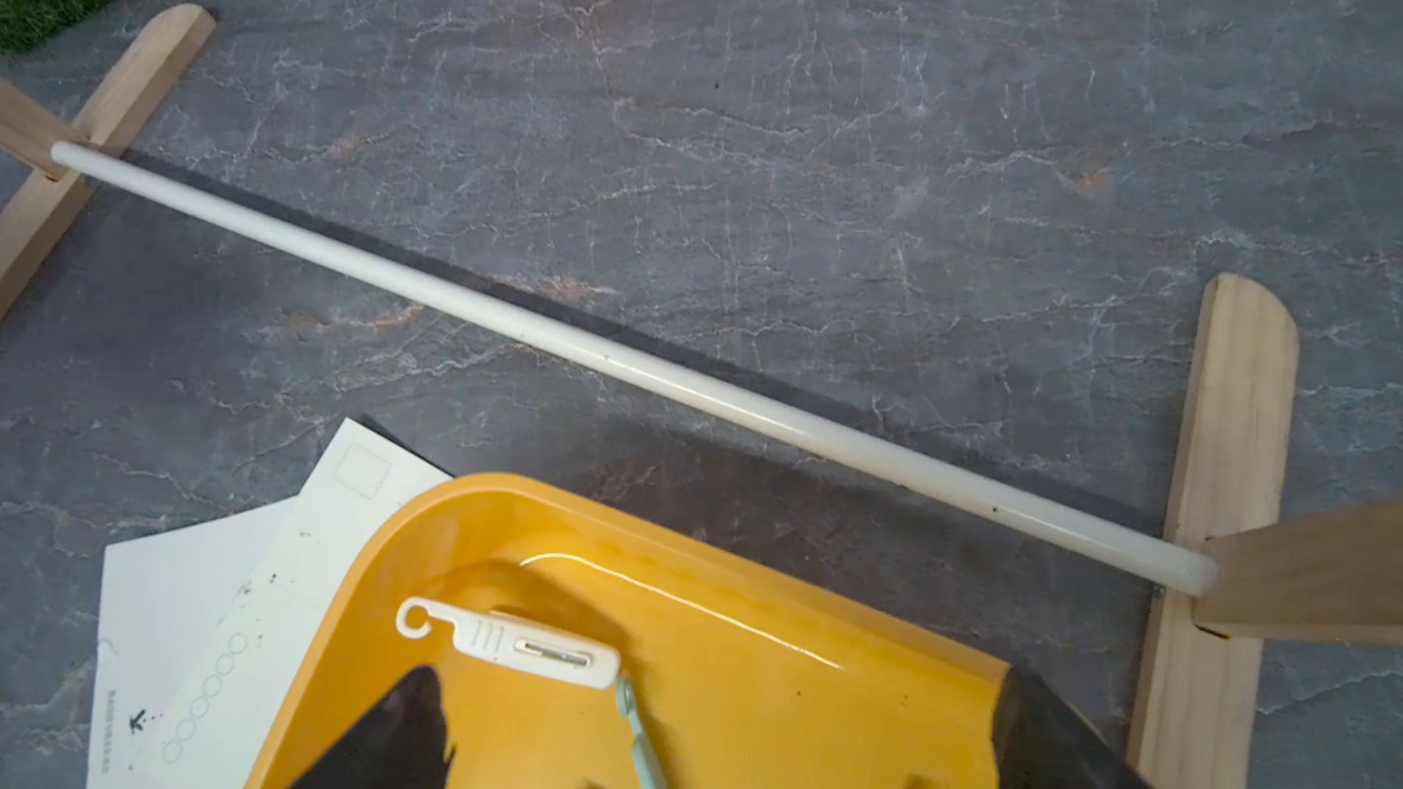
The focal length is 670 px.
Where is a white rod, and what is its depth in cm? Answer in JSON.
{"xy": [1154, 559], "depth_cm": 22.1}
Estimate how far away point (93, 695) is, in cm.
28.4
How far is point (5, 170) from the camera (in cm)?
40.6
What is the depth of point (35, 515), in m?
0.317
